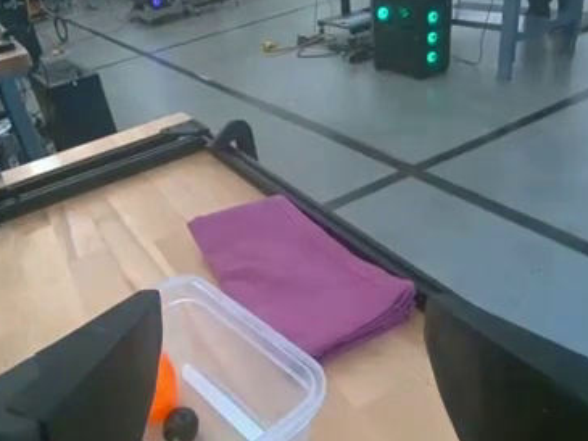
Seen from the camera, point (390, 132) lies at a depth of 110 in.
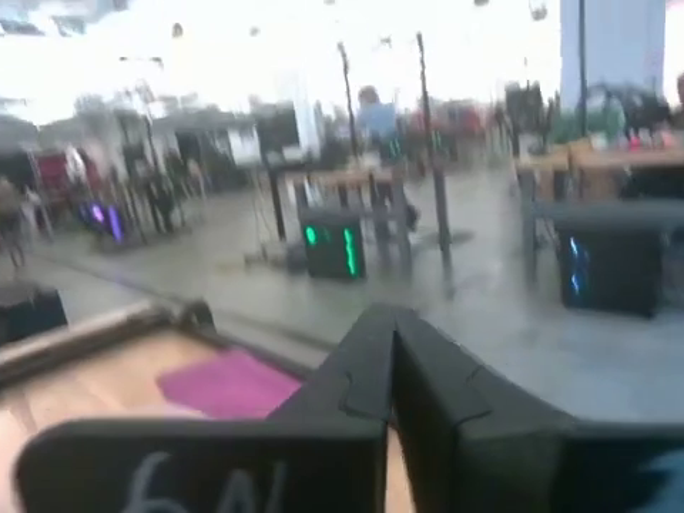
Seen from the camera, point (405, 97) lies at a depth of 175 in.
